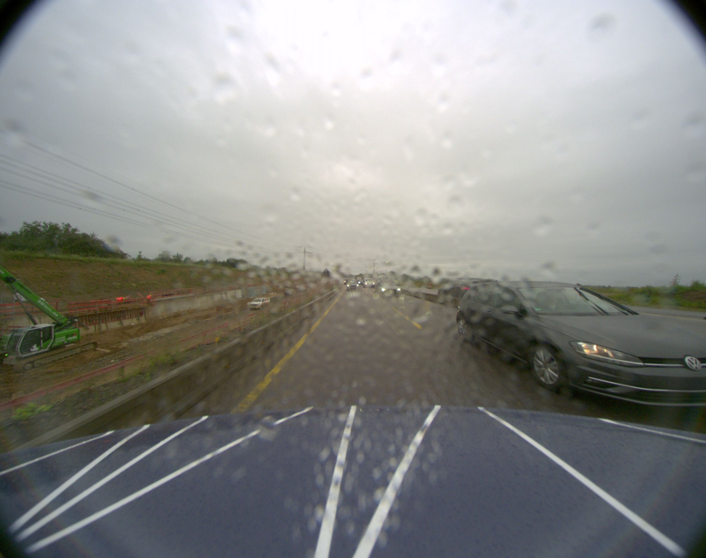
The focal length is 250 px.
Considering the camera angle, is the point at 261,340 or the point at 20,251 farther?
the point at 20,251

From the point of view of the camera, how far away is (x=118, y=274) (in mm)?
39229

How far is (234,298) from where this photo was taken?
6106cm

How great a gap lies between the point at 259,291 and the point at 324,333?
76.1 metres

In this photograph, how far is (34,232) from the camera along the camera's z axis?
44.6 meters

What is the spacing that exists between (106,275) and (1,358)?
2483cm

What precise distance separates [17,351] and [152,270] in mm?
34519

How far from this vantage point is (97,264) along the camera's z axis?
3793 centimetres

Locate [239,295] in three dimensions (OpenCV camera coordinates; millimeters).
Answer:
(-29782, 3609, 64472)

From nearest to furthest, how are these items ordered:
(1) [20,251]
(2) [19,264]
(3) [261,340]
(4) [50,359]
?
(3) [261,340] → (4) [50,359] → (2) [19,264] → (1) [20,251]

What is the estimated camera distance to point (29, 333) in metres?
16.5

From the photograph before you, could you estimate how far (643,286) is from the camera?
1982cm

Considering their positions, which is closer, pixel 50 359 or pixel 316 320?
pixel 316 320

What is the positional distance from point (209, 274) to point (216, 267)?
8.46m

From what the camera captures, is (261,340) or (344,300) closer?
(261,340)

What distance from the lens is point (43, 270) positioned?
3051cm

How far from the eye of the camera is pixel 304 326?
29.3 feet

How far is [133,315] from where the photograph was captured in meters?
33.6

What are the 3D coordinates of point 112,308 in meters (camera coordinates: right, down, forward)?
(-29.79, 3.31, 30.49)

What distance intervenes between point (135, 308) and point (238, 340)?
121 ft

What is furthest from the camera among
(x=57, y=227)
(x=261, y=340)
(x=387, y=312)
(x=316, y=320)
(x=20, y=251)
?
(x=57, y=227)

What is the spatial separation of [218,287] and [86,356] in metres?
42.5

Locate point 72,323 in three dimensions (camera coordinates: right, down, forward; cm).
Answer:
(-2223, 326, 1957)
